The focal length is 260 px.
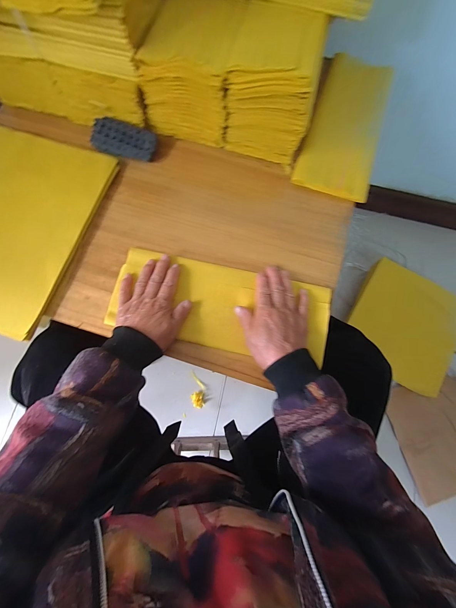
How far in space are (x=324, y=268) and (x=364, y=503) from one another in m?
0.294

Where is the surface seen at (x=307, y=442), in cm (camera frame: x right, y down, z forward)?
(9.1, 15.7, 29.9)

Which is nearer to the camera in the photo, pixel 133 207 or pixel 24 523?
pixel 24 523

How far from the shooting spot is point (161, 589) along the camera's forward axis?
189mm

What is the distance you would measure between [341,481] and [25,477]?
11.83 inches

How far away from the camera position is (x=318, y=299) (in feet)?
1.293

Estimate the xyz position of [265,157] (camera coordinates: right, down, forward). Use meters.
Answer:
(0.066, -0.262, 0.470)

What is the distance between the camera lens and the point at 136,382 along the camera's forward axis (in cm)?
33.0

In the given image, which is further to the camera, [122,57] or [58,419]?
[122,57]

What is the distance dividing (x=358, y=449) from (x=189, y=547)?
0.189m

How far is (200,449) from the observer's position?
0.758 metres

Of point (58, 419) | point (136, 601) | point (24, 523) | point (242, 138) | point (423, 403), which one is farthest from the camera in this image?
point (423, 403)

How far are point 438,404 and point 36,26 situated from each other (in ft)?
4.034

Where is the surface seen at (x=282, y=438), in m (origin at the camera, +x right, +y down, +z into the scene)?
(0.066, 0.161, 0.316)

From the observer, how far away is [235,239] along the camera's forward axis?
433 mm

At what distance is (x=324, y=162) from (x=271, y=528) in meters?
0.518

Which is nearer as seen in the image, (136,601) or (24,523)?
(136,601)

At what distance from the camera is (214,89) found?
381 mm

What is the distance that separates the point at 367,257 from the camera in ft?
3.008

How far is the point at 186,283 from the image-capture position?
402mm

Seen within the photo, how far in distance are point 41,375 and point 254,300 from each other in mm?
323

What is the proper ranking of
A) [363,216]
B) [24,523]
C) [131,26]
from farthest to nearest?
1. [363,216]
2. [131,26]
3. [24,523]

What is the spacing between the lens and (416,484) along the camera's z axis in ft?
2.469
